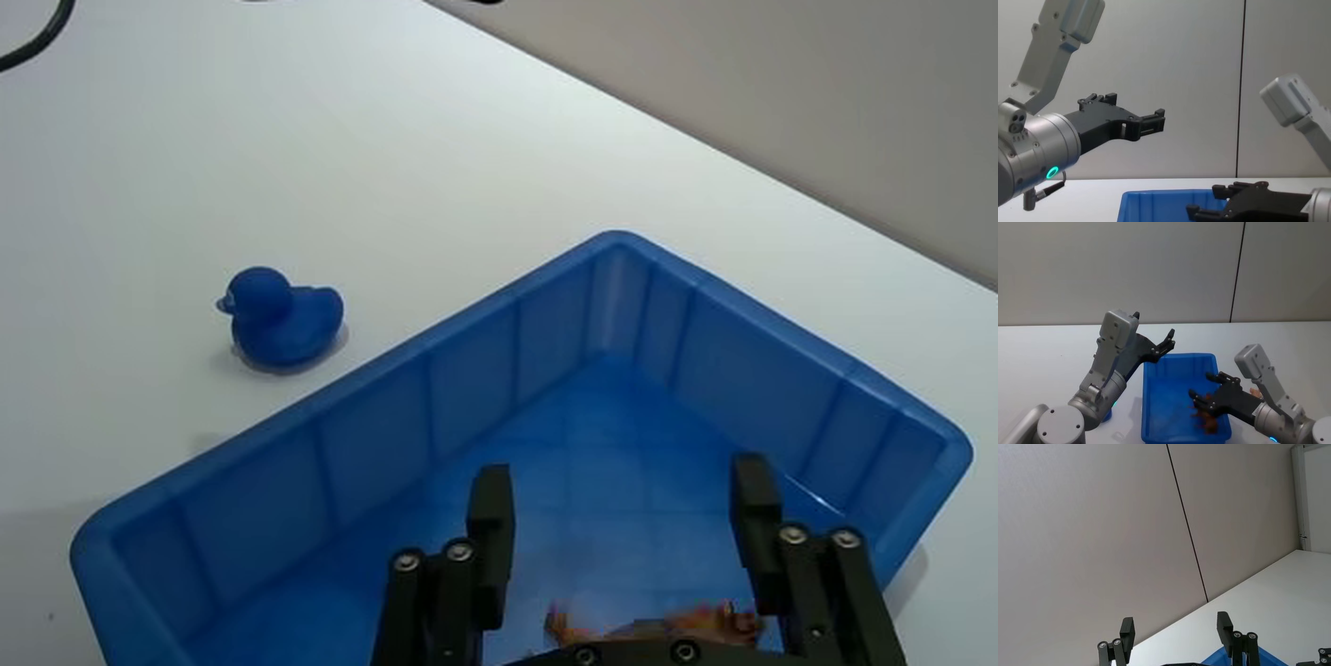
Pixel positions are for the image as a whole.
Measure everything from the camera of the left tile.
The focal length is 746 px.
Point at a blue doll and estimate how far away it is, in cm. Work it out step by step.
Pixel: (284, 320)
Endpoints: (218, 303), (337, 343)
Span in pixels = sqrt((337 - 218)^2 + (343 - 303)^2) = 126 px
Real span ≈ 5.6 cm
Depth = focal length * real span / span in pixels = 746 * 5.6 / 126 = 33.2 cm
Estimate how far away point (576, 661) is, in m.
0.110
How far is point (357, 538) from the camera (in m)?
0.281
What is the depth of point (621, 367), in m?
0.369
